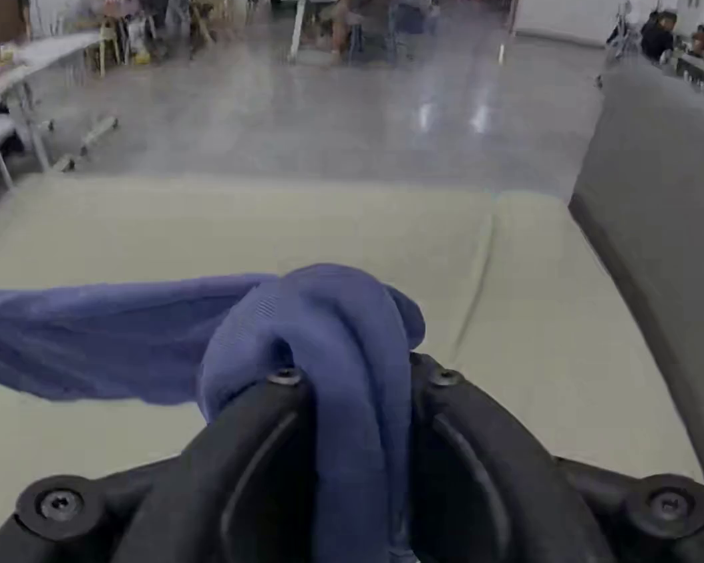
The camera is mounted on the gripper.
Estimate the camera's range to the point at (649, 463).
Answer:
About 0.53 meters.
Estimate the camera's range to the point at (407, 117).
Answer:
About 2.66 meters.
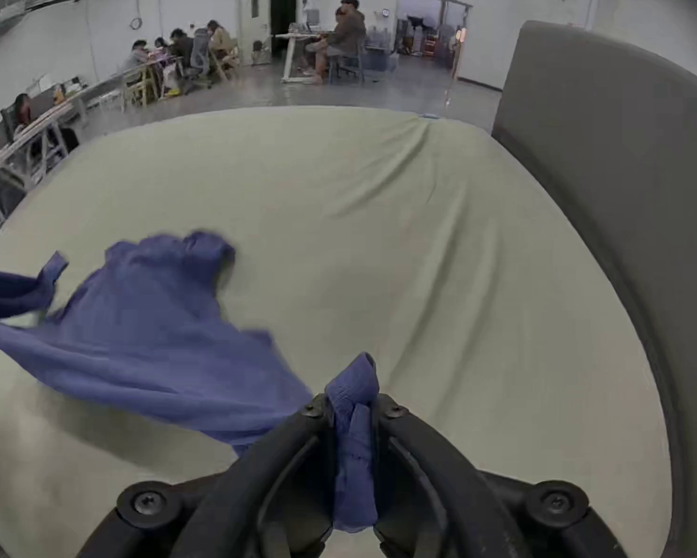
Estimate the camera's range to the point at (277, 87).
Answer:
About 3.07 meters.
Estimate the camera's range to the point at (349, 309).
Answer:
About 0.32 meters.
